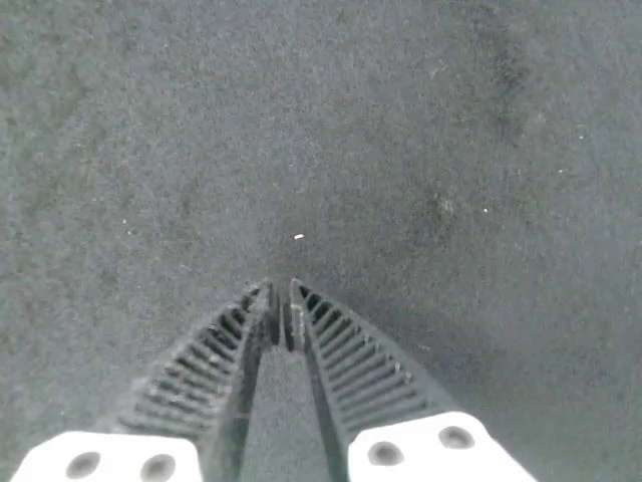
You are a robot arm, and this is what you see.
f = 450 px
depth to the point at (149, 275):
14.0 cm
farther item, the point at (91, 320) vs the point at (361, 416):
The point at (91, 320)
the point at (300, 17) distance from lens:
14.8 cm
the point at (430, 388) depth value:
8.7 cm
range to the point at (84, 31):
13.9 cm
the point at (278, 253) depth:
14.5 cm
